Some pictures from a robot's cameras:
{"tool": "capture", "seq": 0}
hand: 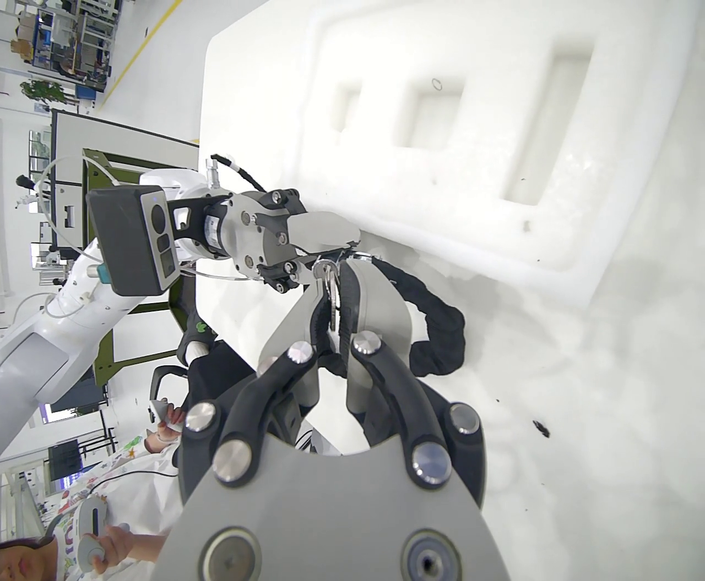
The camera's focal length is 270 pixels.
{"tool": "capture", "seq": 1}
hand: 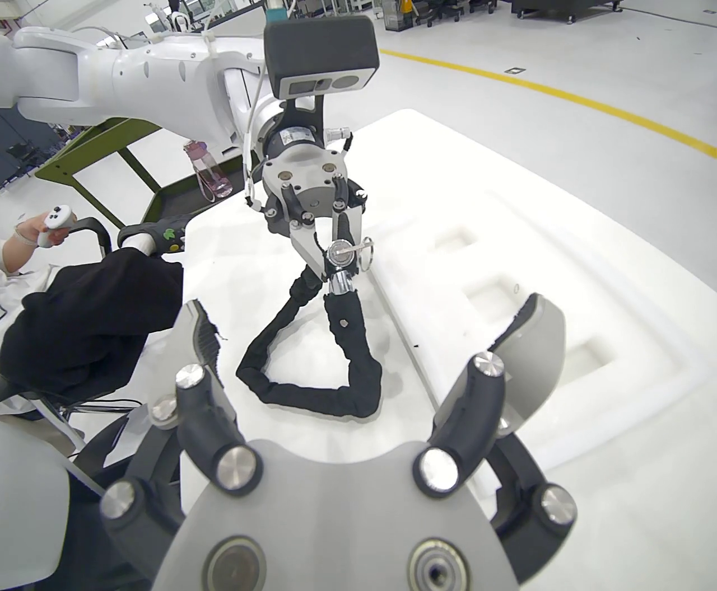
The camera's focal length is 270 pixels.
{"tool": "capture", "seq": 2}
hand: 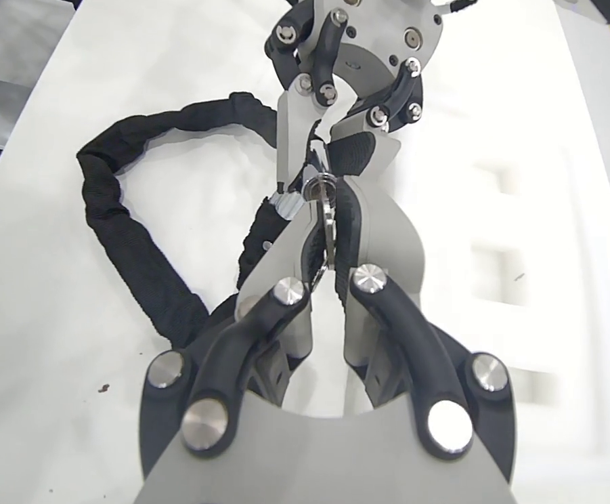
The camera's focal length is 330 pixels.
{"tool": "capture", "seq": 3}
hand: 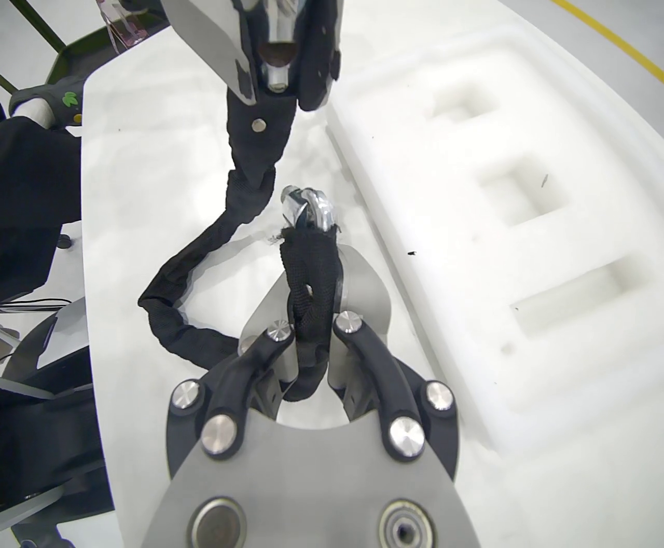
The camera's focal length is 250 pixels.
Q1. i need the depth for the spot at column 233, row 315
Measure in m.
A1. 0.220

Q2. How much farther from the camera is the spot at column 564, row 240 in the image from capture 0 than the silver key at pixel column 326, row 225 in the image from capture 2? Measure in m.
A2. 0.039

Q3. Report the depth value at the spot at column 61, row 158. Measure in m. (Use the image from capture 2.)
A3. 0.259

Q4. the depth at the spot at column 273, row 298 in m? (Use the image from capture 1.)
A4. 0.406

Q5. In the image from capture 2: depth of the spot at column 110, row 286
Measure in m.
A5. 0.245

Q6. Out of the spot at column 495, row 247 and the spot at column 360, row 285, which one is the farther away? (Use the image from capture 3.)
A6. spot at column 495, row 247

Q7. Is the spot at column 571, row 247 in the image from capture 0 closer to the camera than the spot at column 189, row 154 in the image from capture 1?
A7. yes

